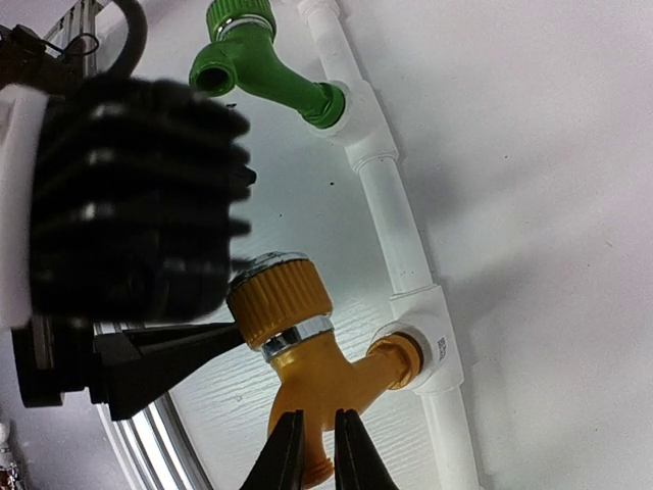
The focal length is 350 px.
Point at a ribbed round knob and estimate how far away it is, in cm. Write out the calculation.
Position in the image: (280, 293)
Opposite edges: (233, 316), (317, 273)
Apparent size = sqrt((317 - 233)^2 + (316 - 273)^2) = 94 px
True size ≈ 3.4 cm
Distance = focal length * true size / apparent size = 350 * 3.4 / 94 = 12.7 cm
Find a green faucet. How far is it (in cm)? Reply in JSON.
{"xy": [239, 56], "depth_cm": 14.4}
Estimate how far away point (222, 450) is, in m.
0.26
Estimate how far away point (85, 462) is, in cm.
29.6
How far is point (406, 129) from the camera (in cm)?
24.4
